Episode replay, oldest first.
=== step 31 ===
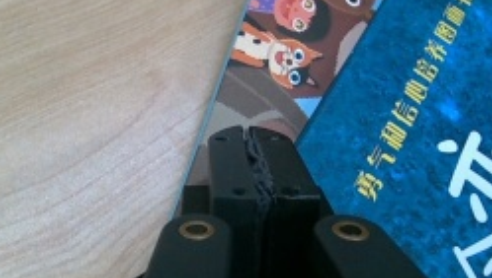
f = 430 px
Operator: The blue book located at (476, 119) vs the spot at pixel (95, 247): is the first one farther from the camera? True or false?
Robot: True
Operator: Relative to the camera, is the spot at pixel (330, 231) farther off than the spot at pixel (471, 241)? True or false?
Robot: False
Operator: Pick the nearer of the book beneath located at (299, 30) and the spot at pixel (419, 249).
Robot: The spot at pixel (419, 249)
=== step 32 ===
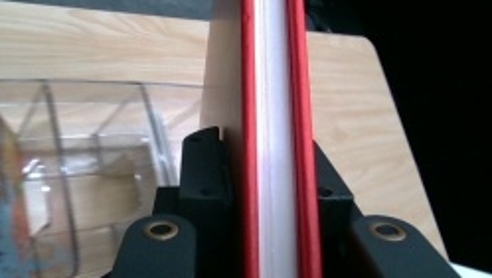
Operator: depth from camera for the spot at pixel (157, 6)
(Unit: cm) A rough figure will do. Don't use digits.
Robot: One hundred forty-five centimetres
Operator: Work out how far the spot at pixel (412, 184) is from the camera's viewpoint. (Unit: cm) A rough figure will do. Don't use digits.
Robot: Seventy-nine centimetres
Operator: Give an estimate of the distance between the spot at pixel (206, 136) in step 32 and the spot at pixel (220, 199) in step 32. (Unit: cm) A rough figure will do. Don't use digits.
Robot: Four centimetres
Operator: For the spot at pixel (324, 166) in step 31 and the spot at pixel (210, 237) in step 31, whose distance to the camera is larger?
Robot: The spot at pixel (324, 166) in step 31
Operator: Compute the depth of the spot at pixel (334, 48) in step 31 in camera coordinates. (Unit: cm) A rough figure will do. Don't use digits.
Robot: Fourteen centimetres
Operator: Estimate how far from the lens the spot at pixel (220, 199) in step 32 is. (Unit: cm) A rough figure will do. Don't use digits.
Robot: Eight centimetres
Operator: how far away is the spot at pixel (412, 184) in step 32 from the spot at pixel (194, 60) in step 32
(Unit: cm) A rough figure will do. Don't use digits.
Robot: Forty-six centimetres
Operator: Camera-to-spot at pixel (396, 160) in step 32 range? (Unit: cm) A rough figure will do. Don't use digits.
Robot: Seventy-eight centimetres
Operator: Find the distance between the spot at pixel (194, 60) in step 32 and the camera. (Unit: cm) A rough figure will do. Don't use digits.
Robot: Fifty-seven centimetres
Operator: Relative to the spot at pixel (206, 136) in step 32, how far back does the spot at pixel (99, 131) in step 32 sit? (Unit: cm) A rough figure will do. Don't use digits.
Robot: Thirty-two centimetres
